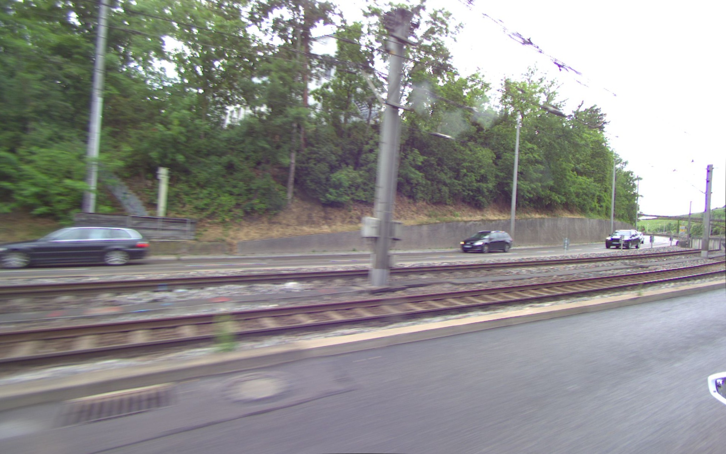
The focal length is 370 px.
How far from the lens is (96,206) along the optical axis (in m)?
16.7

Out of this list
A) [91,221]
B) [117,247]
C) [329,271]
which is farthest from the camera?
[91,221]

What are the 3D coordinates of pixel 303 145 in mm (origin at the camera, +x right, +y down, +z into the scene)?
(-3982, -5185, 23778)

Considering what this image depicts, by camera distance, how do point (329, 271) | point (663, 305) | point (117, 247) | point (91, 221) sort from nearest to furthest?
point (663, 305) < point (329, 271) < point (117, 247) < point (91, 221)

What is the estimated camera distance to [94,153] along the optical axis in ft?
52.8

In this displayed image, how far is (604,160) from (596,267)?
181 feet

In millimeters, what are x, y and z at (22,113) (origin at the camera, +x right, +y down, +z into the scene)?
(-14821, -4802, 16051)

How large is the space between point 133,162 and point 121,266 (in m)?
9.88

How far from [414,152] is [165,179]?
16.3 m

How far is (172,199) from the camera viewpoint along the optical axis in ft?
62.2

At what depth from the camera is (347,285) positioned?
921 centimetres

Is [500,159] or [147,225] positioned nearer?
[147,225]

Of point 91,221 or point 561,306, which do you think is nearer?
point 561,306

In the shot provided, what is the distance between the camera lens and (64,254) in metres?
12.7

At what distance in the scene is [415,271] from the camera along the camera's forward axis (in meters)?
11.5

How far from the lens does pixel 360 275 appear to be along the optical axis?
10.4 metres

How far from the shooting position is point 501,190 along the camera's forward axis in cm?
3737

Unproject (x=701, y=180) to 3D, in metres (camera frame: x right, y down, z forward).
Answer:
(24.37, -3.42, 27.00)

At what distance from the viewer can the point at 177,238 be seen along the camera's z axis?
17135mm

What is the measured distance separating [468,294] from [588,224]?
46.6 metres

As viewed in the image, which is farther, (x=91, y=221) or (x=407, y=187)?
(x=407, y=187)

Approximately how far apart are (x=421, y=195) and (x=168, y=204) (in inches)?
709

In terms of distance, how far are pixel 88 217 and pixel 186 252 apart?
3984mm
